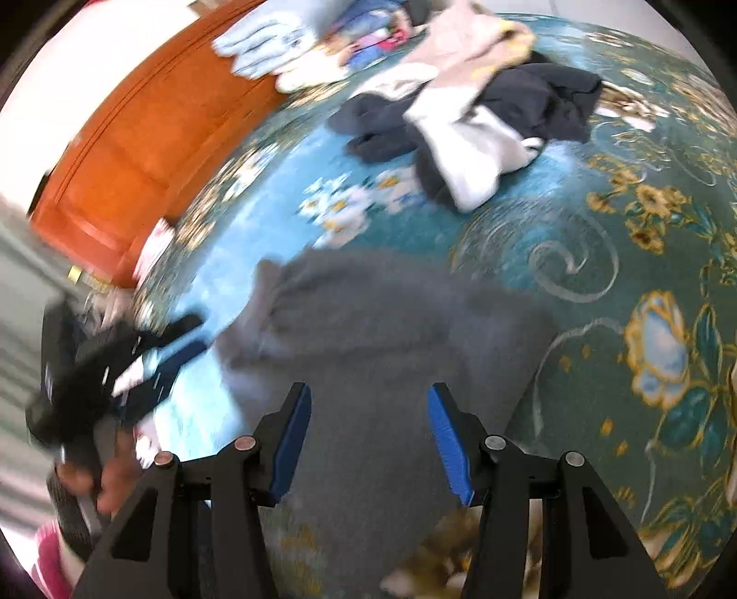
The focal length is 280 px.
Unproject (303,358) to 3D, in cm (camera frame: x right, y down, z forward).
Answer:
(-4.8, 3.2, 21.1)

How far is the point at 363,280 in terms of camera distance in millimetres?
203

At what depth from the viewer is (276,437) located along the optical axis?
8.0cm

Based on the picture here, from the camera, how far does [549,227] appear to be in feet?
0.674

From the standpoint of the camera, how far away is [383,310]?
19.1 centimetres

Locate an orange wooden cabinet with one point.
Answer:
[138,152]

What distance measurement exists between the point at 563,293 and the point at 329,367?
0.187 meters

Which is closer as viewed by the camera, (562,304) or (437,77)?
(562,304)

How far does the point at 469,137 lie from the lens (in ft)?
0.747

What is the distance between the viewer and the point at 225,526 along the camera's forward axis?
0.143ft

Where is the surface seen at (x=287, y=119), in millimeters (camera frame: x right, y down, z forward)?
(-251, -621, 716)

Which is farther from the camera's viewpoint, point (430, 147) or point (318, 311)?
point (430, 147)

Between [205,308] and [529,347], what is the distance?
0.484 metres

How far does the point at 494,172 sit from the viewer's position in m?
0.203

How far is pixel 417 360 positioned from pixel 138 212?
109.0cm

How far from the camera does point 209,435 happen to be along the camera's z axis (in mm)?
309

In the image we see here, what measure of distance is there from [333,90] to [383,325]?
0.863 metres

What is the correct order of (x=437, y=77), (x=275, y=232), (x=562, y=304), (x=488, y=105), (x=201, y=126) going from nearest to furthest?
(x=562, y=304) < (x=488, y=105) < (x=437, y=77) < (x=275, y=232) < (x=201, y=126)
